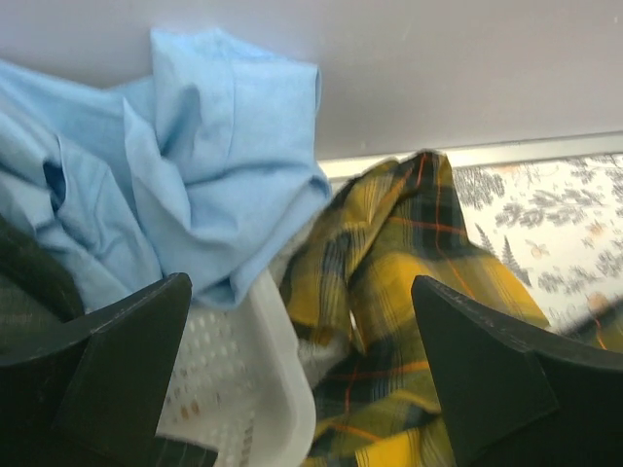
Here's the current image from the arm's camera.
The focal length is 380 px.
Q: depth from camera for pixel 211,63
A. 22.7 centimeters
B. 14.5 centimeters
A: A.
Q: Report the depth value at the light blue shirt at 225,146.
A. 23.0 centimeters
B. 39.9 centimeters
C. 13.2 centimeters
A: A.
Q: What's the depth to pixel 65,346?
A. 7.7 centimeters
B. 3.8 centimeters
C. 15.7 centimeters
A: A.
